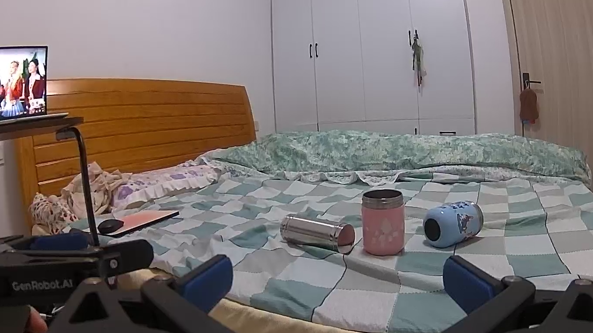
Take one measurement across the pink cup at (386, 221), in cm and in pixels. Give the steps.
Physical span ≈ 7.6 cm
Endpoints: (362, 223), (404, 221)
Apparent span = √((404 - 362)² + (223 - 221)²) = 42 px
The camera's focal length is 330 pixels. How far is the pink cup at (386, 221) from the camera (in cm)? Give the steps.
Distance = focal length · physical span / apparent span = 330 · 7.6 / 42 = 59.7 cm
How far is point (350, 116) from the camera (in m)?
2.570
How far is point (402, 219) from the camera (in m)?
0.583
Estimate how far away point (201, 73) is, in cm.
200.8
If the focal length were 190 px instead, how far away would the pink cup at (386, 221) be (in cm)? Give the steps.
Distance = focal length · physical span / apparent span = 190 · 7.6 / 42 = 34.4 cm
